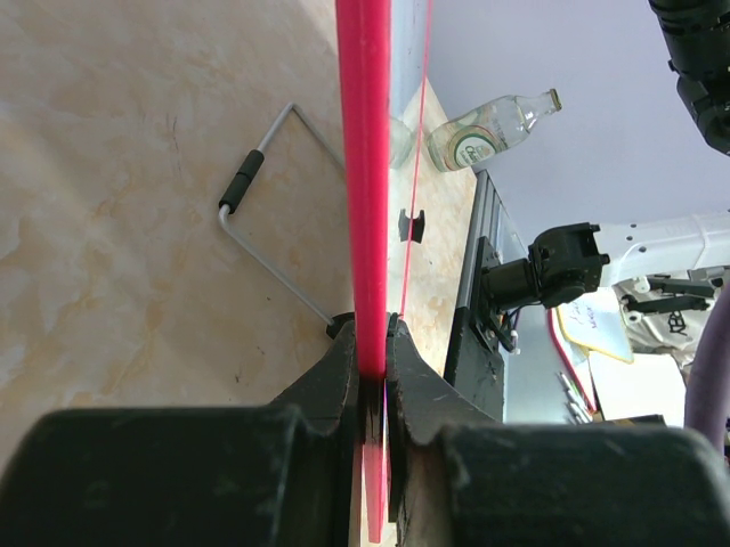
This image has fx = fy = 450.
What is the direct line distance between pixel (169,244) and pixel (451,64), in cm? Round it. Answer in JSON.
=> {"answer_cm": 66}
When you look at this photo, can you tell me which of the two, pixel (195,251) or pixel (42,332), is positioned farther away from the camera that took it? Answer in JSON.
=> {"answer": "pixel (195,251)"}
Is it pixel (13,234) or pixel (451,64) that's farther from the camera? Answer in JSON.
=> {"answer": "pixel (451,64)"}
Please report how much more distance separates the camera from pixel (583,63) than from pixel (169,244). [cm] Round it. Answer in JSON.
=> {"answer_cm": 46}
